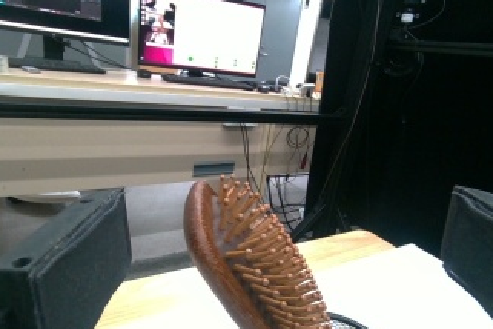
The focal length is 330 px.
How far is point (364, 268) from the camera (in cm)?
50.8
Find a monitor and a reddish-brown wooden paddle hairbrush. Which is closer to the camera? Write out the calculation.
Monitor: pixel (200, 34), depth ≈ 160.7 cm
Reddish-brown wooden paddle hairbrush: pixel (249, 260), depth ≈ 14.4 cm
Comparison: 14.4 < 160.7
Closer: reddish-brown wooden paddle hairbrush
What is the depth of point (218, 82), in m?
1.62
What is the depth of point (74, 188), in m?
1.29
